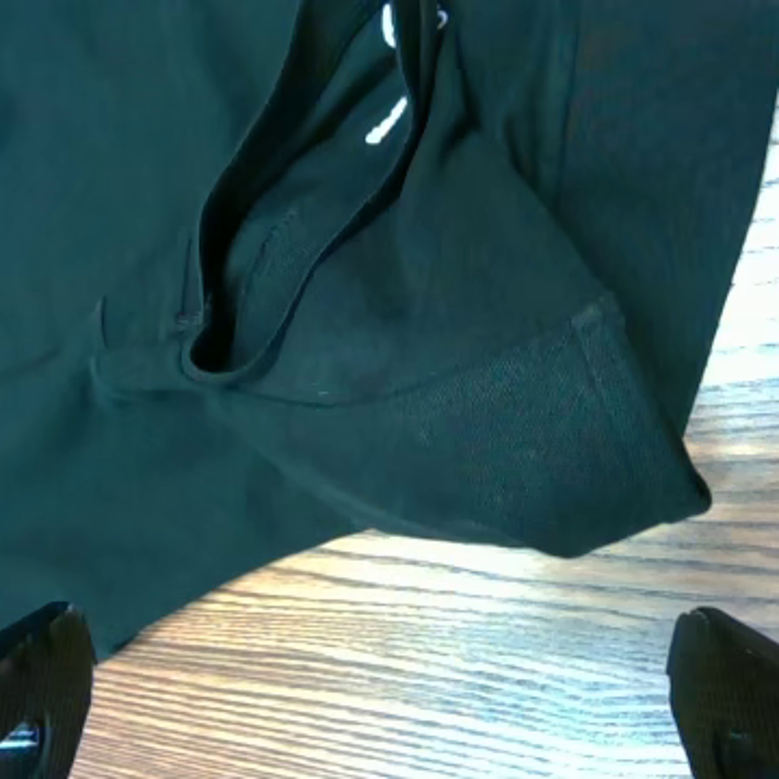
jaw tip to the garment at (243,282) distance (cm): 14.0
